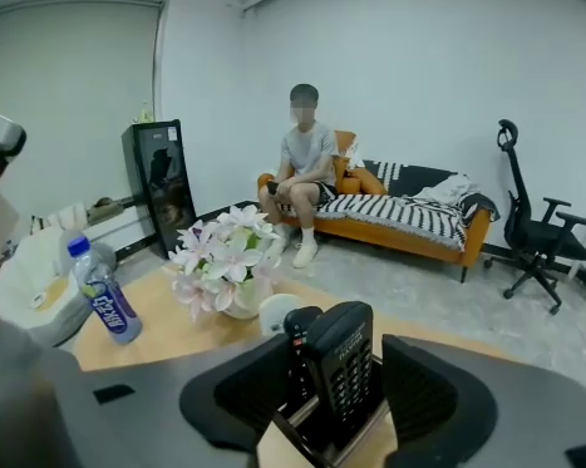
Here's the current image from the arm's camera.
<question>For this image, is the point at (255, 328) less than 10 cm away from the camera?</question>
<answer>no</answer>
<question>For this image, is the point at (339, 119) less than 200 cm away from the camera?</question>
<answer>yes</answer>
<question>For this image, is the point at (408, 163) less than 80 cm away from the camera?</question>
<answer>no</answer>
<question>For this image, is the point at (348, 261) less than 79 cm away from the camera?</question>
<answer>no</answer>
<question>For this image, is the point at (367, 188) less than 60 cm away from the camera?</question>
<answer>no</answer>
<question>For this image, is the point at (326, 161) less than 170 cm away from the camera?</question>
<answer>yes</answer>
